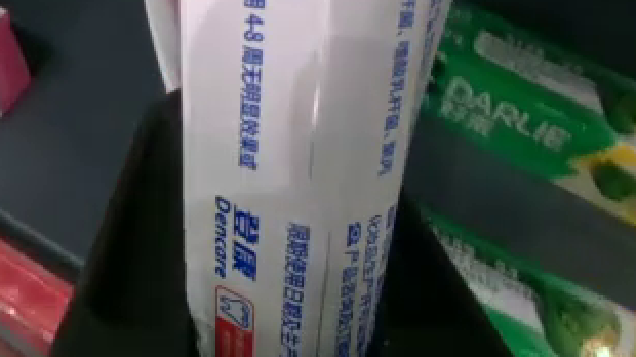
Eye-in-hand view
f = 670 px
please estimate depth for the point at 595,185 312 millimetres
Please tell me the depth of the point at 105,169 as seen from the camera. 309 millimetres
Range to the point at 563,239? 319 millimetres
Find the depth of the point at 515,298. 266 millimetres
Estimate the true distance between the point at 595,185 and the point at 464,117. 61 millimetres
